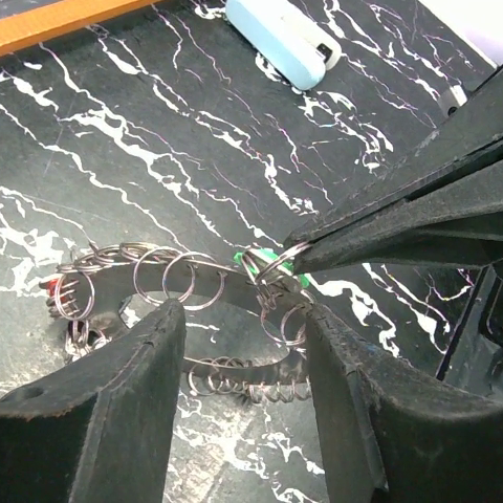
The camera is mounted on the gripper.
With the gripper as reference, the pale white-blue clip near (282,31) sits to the right.
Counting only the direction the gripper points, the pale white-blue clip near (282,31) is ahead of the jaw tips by 31.0 cm.
